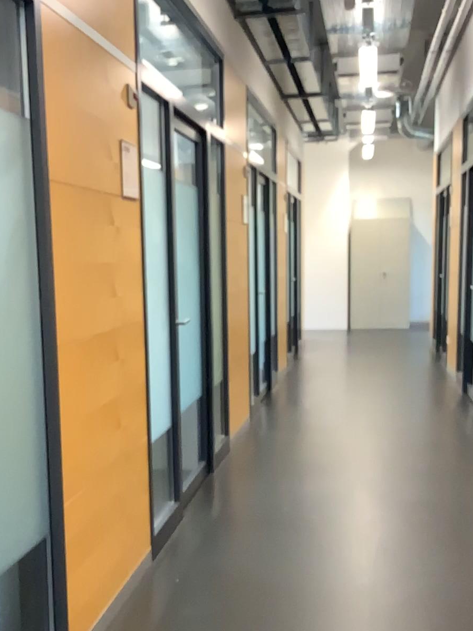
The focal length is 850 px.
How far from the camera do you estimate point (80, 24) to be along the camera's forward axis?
9.42ft

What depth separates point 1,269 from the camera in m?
2.40

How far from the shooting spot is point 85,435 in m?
2.85

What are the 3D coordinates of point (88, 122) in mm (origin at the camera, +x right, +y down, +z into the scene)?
(-503, -652, 2926)

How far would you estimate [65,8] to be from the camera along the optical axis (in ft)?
9.02

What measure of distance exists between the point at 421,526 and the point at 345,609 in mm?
1078

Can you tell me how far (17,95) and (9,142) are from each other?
139 mm

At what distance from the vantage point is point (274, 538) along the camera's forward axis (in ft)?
13.0

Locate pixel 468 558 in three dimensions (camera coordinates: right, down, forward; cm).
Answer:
(101, 106, 370)

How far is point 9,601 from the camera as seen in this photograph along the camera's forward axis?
8.88 ft

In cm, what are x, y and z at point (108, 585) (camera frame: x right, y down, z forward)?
(-48, 102, 314)

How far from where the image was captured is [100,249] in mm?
3037

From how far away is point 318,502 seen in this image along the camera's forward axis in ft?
14.9

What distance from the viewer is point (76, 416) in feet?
9.12
